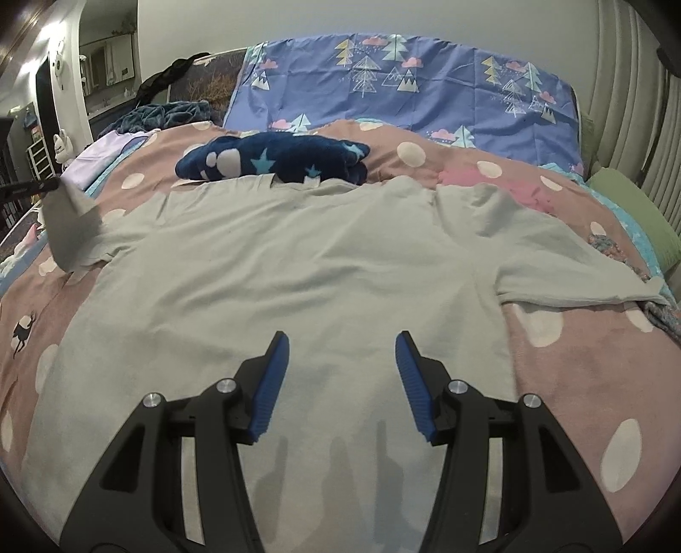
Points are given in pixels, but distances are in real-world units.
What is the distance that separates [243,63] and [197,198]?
968 millimetres

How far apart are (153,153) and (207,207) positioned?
0.47 metres

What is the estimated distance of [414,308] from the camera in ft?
0.67

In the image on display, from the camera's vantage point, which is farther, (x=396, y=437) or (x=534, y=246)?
(x=534, y=246)

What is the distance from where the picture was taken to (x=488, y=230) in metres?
0.26

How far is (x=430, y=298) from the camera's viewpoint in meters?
0.21

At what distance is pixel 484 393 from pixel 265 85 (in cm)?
118.8

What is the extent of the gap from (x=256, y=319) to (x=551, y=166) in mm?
1042

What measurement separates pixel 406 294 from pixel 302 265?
0.326ft

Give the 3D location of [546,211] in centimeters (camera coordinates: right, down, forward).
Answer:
(33.1, -9.6, 32.0)

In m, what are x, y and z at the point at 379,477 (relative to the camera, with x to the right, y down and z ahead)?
(0.023, 0.125, 0.120)

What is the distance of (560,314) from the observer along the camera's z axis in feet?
0.62

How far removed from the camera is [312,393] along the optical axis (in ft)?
0.53

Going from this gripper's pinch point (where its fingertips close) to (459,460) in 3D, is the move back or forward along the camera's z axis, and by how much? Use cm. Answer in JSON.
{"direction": "back", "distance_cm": 8.2}

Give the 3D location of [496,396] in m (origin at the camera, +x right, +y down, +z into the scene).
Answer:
(0.105, 0.086, 0.140)

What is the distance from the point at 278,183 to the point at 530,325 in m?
0.40

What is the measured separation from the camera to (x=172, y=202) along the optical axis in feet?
1.13

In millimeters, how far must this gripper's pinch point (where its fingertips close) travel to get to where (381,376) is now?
57

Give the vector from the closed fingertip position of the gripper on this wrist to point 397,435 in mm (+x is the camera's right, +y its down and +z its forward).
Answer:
(34, 67, 8)

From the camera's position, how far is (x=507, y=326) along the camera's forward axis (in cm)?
18.6

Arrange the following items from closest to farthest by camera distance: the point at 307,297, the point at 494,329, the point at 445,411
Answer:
the point at 445,411 → the point at 494,329 → the point at 307,297

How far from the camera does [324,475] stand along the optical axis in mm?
122

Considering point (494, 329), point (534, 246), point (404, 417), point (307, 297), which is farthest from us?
point (534, 246)

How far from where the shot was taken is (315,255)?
25.2 centimetres

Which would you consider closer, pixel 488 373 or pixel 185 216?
pixel 488 373

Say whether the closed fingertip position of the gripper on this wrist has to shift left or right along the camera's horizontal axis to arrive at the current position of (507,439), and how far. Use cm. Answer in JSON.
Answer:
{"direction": "right", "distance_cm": 5.3}

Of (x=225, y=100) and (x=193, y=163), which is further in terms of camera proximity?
(x=225, y=100)
